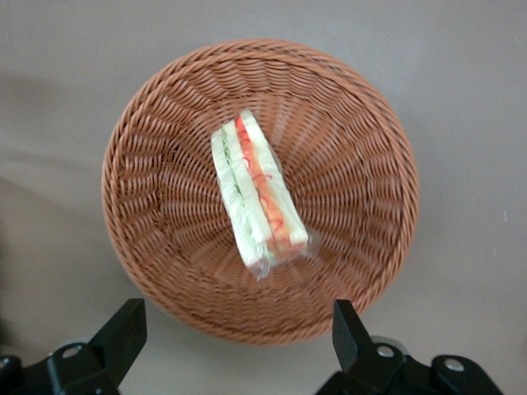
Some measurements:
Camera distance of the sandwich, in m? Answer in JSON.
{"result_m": 0.236}
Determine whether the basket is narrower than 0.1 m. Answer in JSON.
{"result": false}
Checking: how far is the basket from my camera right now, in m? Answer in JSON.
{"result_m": 0.316}
